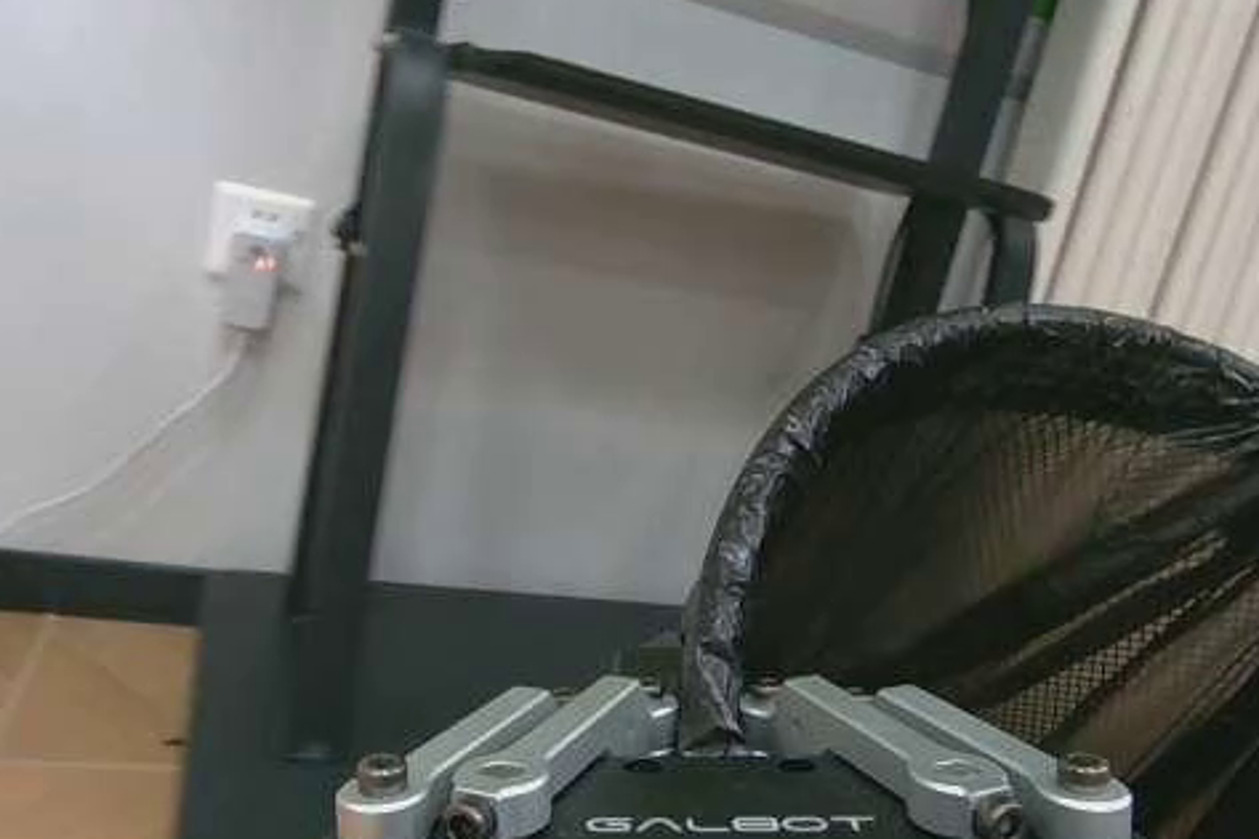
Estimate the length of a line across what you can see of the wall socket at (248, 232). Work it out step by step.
True size ≈ 8.4 cm
Edges: (208, 226), (305, 241)
Apparent size = sqrt((305 - 208)^2 + (241 - 226)^2) = 98 px
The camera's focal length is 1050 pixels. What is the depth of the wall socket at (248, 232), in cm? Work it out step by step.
Depth = focal length * true size / apparent size = 1050 * 8.4 / 98 = 90.0 cm
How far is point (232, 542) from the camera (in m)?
1.031
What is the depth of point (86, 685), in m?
0.905
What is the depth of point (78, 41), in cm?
86.6
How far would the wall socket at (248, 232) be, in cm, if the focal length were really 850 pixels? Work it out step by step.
Depth = focal length * true size / apparent size = 850 * 8.4 / 98 = 72.9 cm
